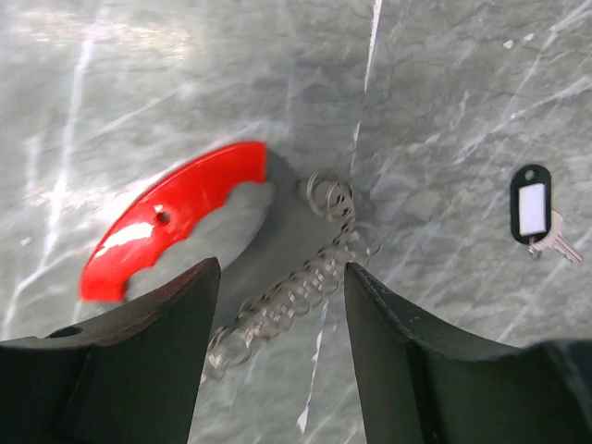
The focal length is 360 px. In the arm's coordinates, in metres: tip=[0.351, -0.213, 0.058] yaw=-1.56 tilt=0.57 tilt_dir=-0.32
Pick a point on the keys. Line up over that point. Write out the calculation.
Keys: at (535, 214)
Spot straight below the gripper: (267, 229)
Error right in the picture ≈ 0.154 m
Error up in the picture ≈ 0.003 m
Picture right, in the arm's axes = (cos(yaw), sin(yaw)) = (cos(-1.56), sin(-1.56)) = (0.011, -1.000)
Picture up, in the arm's axes = (-sin(yaw), cos(yaw)) = (1.000, 0.011)
Move = error right * picture right + error up * picture up = 0.154 * (0.011, -1.000) + 0.003 * (1.000, 0.011) = (0.005, -0.154) m
Goal = tip + move = (0.351, -0.213) + (0.005, -0.154) = (0.356, -0.367) m
Length of the move = sqrt(0.005^2 + (-0.154)^2) = 0.154 m
Lined up already (within 0.02 m)? 0.154 >= 0.02, so no
